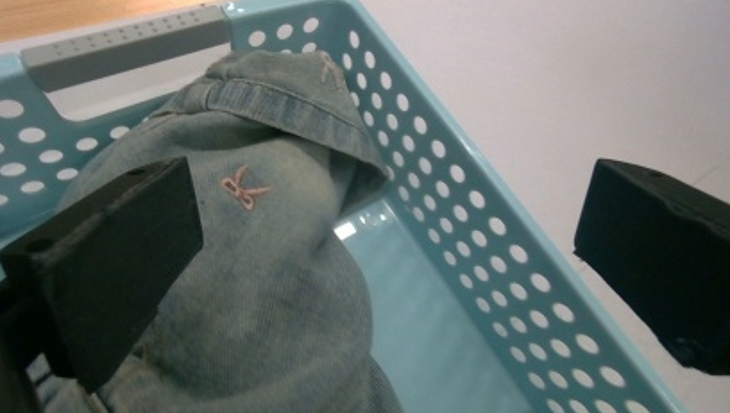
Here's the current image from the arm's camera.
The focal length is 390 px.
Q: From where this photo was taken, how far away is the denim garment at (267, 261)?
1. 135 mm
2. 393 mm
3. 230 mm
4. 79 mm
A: 1
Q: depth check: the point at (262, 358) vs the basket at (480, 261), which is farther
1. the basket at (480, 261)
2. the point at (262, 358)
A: 1
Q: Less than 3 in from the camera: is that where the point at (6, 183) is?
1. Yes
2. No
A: 2
